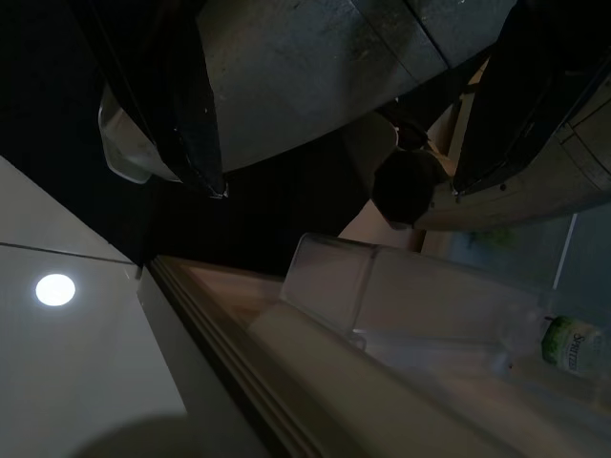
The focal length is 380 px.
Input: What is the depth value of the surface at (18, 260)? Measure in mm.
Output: 539 millimeters
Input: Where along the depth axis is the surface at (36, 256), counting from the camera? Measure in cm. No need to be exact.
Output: 55 centimeters
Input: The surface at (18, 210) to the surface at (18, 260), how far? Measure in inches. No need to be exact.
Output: 3 inches
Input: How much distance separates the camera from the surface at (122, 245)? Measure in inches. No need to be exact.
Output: 23 inches
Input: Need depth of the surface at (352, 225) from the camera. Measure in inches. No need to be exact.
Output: 31 inches
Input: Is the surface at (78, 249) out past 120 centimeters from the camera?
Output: No
